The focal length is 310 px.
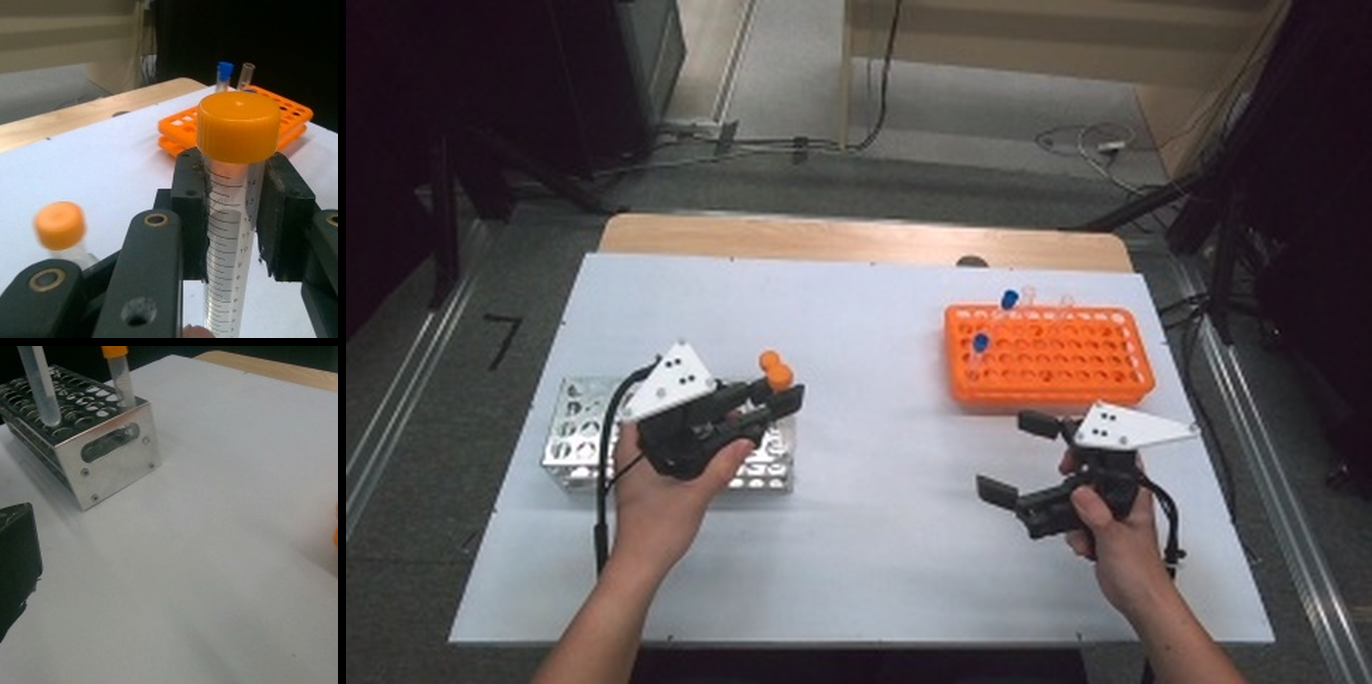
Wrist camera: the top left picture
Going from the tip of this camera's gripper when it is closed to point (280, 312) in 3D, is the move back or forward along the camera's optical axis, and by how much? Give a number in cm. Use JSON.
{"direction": "forward", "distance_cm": 13.8}

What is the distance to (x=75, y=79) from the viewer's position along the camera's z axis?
2.262 m

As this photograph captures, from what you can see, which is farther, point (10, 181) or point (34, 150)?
point (34, 150)

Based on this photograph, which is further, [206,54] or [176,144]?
[206,54]

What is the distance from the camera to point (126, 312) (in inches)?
1.99

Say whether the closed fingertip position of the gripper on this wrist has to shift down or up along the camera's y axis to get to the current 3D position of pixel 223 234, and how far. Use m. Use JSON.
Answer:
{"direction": "down", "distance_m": 0.019}

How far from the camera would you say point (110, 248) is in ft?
0.942

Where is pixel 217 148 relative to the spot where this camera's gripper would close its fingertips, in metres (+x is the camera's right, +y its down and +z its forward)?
(-0.007, -0.008, -0.028)

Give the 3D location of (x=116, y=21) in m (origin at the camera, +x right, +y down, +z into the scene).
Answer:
(-0.283, -0.803, 1.696)

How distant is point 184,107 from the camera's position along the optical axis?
21.52 inches

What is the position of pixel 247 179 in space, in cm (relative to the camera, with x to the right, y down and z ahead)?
(2.3, 0.3, 8.6)

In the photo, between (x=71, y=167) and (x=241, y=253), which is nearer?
(x=241, y=253)

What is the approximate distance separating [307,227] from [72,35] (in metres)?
1.740

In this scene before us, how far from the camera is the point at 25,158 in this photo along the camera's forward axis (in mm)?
386

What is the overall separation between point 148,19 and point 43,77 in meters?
0.923

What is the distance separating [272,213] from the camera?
3.27 inches

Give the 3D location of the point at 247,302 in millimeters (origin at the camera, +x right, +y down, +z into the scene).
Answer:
(66, 113, 253)

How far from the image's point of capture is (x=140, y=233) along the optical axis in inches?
2.73

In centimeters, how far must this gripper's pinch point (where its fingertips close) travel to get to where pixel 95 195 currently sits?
25.5

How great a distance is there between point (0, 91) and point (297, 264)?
222.9 cm

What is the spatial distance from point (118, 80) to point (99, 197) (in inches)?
71.93

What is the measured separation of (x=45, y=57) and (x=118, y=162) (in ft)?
4.578

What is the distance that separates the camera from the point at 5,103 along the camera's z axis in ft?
6.111

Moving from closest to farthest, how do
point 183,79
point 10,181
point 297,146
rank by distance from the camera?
1. point 10,181
2. point 297,146
3. point 183,79

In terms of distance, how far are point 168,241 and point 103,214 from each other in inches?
10.45

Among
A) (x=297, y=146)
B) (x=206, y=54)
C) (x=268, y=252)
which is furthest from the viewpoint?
(x=206, y=54)

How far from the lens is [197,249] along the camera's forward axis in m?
0.084
